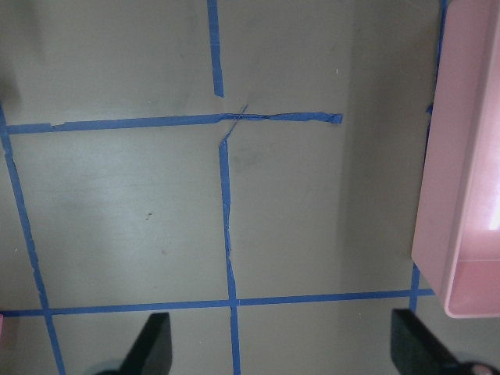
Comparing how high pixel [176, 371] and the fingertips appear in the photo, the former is lower.
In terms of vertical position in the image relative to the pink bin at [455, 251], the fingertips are further down.
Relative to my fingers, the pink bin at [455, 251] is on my right.
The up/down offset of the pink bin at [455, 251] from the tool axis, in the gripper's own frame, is 2.2 cm down.
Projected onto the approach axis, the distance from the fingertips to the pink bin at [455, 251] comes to 18.5 cm.
